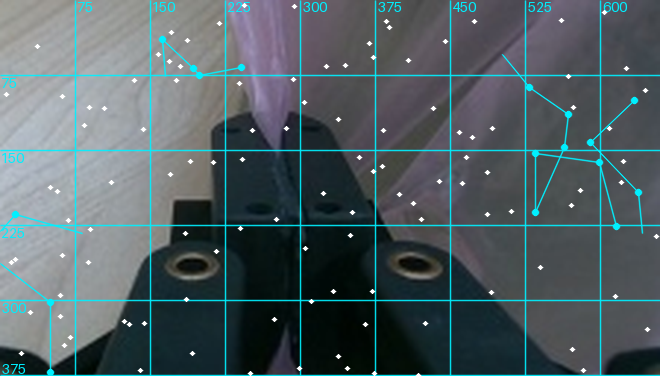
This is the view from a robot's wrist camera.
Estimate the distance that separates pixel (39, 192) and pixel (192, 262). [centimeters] 11.9 centimetres.
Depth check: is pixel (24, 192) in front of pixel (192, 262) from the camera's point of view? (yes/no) No.
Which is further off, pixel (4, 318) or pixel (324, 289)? Pixel (4, 318).
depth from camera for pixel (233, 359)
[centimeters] 6.2 centimetres.
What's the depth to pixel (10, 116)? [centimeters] 18.4 centimetres.
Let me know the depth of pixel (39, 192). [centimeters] 17.5 centimetres.
